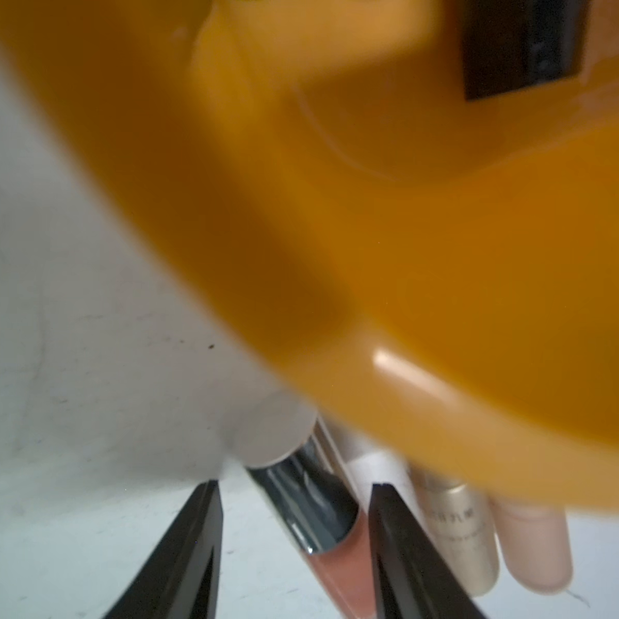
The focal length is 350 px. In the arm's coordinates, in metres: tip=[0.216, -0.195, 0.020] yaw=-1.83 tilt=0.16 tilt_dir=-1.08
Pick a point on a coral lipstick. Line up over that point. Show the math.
Coral lipstick: at (322, 515)
Spot straight below the gripper: (308, 501)
Offset right in the picture ≈ 0.002 m
Offset up in the picture ≈ 0.009 m, after correcting for the viewing angle (in raw pixels, the point is below the landing spot)
Picture right, in the arm's axes = (cos(yaw), sin(yaw)) = (cos(-1.83), sin(-1.83)) = (-0.256, -0.967)
Picture up, in the arm's axes = (-sin(yaw), cos(yaw)) = (0.967, -0.256)
Move = offset right × picture right + offset up × picture up = 0.002 × (-0.256, -0.967) + 0.009 × (0.967, -0.256) = (0.008, -0.004) m
New position = tip + move = (0.216, -0.195) + (0.008, -0.004) = (0.224, -0.199) m
Length of the move = √(0.008² + (-0.004)²) = 0.009 m
Lined up to begin with (within 0.02 m)? 0.009 < 0.02, so yes
